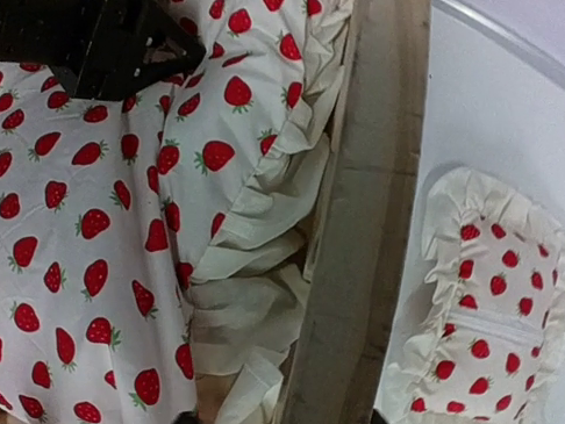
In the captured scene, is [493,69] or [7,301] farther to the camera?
[493,69]

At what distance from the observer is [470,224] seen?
0.328 m

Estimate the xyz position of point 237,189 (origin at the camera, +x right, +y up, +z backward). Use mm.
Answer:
(-23, 12, -207)

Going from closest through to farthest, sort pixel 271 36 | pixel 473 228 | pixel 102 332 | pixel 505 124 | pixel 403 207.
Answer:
pixel 403 207, pixel 102 332, pixel 271 36, pixel 473 228, pixel 505 124

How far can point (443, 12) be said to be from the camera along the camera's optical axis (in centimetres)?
42.1

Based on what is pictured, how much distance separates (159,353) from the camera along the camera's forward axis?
191 mm

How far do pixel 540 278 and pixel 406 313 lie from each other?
0.132m

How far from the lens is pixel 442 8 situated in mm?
422

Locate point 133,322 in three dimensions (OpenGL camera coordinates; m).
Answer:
(-0.076, -0.055, -0.188)

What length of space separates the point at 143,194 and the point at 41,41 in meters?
0.106

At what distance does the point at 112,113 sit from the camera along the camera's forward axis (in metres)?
0.217

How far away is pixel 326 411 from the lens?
68 mm

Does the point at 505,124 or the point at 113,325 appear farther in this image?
the point at 505,124

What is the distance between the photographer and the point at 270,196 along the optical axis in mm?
213

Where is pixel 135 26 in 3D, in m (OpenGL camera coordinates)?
(-0.082, 0.105, -0.198)

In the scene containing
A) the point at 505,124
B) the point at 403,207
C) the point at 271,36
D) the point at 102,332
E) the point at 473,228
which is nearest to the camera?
the point at 403,207

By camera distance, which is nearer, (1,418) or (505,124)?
(1,418)

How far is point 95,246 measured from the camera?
0.193 meters

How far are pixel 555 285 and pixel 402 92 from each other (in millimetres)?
349

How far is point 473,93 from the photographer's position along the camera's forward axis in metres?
0.398

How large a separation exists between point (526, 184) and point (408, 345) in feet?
0.735

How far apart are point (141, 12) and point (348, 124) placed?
17.7cm

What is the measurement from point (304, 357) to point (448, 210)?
29.9cm
